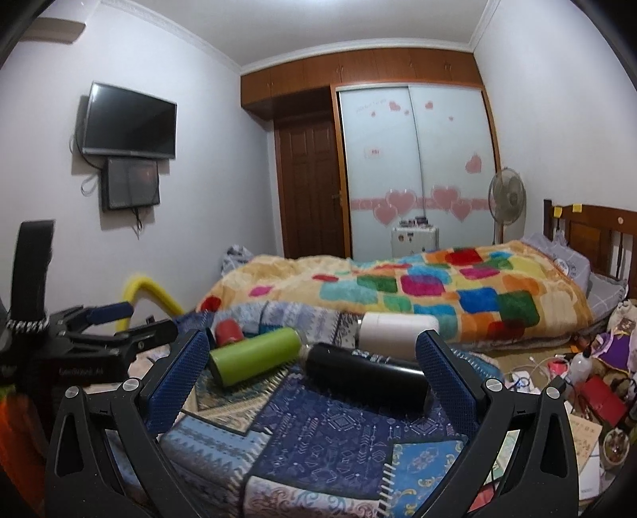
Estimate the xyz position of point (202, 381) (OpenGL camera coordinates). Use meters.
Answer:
(-0.190, -0.204, -0.365)

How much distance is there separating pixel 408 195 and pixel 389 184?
19.5 cm

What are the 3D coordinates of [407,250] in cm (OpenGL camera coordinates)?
(73.5, 10.7, -178.1)

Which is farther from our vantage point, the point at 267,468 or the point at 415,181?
the point at 415,181

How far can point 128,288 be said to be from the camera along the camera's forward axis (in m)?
1.123

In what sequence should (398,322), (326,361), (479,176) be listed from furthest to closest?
(479,176) → (398,322) → (326,361)

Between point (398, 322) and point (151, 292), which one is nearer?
point (398, 322)

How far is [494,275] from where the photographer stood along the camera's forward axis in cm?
76.1

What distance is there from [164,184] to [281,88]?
5.260ft

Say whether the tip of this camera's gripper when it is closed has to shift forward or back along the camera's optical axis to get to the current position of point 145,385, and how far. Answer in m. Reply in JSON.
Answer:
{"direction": "back", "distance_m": 0.064}

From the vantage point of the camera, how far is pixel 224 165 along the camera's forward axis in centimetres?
205.8

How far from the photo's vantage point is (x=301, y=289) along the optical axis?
2.569 feet

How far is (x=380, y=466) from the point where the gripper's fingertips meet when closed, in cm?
20.4

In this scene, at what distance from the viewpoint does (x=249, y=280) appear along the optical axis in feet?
3.162

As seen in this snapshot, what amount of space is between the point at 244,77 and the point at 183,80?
1.022m

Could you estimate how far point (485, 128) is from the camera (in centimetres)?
161.4

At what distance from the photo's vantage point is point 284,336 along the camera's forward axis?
0.421 m

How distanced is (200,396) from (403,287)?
704mm

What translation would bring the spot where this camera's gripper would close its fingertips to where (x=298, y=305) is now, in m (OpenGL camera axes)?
(-0.037, -0.082, -0.585)

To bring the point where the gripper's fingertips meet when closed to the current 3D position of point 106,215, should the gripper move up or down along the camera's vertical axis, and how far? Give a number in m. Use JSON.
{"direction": "up", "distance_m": 0.301}

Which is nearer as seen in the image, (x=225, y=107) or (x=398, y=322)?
(x=398, y=322)

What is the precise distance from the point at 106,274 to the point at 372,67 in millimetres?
2704

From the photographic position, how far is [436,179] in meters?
1.908

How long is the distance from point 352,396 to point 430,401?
0.375ft

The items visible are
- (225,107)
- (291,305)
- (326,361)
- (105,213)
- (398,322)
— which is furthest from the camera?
(225,107)

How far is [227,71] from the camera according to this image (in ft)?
6.217

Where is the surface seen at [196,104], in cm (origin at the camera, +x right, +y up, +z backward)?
(-96.0, 134.5, -158.3)
